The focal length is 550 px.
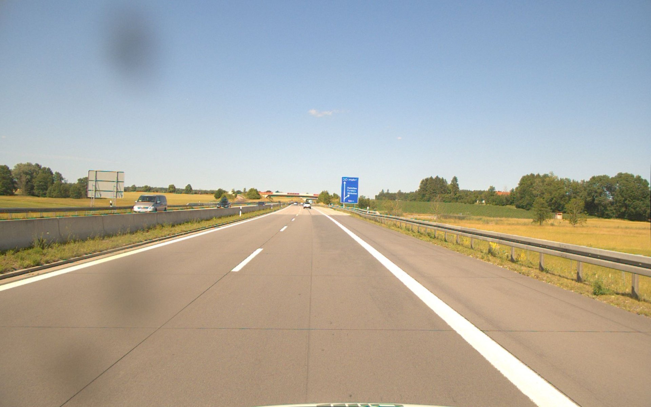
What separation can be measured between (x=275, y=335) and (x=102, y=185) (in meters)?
57.5

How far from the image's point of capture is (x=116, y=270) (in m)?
12.1

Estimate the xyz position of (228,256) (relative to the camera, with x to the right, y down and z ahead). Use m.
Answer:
(-2.93, 1.52, 15.64)

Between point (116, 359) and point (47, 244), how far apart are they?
1143 cm

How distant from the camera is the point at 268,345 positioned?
602cm

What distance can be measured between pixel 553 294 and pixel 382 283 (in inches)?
120

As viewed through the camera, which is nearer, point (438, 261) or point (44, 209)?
point (438, 261)

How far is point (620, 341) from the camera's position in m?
6.20

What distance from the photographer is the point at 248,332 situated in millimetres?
6535

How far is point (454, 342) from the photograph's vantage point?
20.0ft

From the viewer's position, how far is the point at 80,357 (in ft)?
17.5

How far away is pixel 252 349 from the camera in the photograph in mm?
5806

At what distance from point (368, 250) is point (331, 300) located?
31.1 ft

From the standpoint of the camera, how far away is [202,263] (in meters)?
13.8

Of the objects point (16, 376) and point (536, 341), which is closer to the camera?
point (16, 376)

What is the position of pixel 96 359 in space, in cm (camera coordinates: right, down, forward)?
(-229, 148, 534)

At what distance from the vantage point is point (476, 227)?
19.6m

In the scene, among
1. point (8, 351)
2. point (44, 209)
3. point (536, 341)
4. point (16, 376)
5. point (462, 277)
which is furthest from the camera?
point (44, 209)

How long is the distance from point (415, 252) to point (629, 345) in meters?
11.3

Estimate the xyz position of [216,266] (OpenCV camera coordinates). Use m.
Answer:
(-2.74, 1.52, 13.10)

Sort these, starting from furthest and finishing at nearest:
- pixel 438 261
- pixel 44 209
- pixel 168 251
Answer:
pixel 44 209
pixel 168 251
pixel 438 261

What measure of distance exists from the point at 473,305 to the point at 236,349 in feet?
13.2

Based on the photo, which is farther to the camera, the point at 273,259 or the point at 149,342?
the point at 273,259
